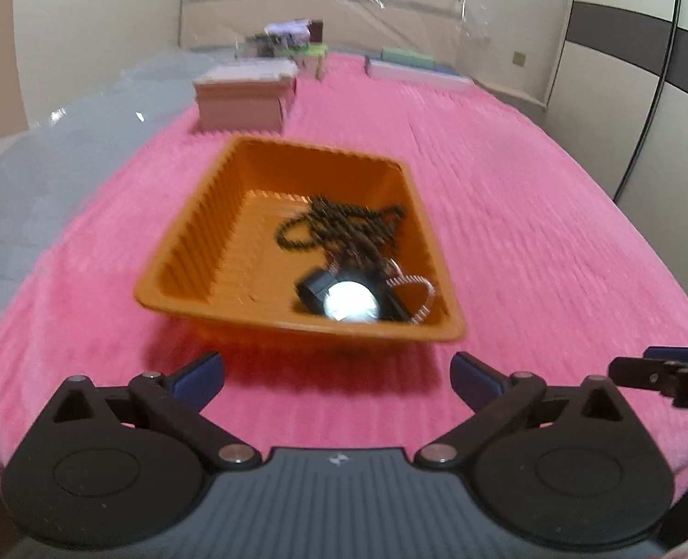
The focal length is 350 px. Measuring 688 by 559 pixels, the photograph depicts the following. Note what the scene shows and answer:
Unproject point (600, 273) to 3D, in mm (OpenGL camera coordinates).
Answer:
(376, 8, -395)

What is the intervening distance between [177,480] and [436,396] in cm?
22.7

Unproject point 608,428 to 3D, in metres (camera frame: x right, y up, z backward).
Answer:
(0.061, -0.035, -0.055)

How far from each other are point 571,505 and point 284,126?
62.6 centimetres

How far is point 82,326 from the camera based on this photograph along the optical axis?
23.4cm

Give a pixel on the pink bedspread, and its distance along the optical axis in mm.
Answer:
[508, 217], 452 mm

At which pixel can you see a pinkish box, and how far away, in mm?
(244, 98), 498 mm

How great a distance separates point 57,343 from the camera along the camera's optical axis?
21.5 centimetres

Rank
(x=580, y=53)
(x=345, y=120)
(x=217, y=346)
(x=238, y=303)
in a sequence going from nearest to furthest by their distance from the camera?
(x=217, y=346), (x=238, y=303), (x=345, y=120), (x=580, y=53)

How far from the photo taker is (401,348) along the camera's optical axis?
27.2cm

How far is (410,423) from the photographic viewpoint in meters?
0.23

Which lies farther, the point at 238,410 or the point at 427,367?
the point at 427,367

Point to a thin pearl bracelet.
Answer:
(422, 301)

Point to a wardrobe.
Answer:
[646, 93]

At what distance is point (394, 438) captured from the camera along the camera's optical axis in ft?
0.71

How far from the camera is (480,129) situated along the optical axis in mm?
751

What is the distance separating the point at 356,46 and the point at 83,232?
178.5cm

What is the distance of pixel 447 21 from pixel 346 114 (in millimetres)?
1495

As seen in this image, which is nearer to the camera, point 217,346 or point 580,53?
point 217,346

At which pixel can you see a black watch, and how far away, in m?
[348, 296], 0.249 m

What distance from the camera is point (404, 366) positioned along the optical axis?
261 millimetres

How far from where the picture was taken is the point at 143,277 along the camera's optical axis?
0.20 m

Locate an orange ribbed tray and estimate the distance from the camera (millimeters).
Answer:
[190, 237], 250 millimeters
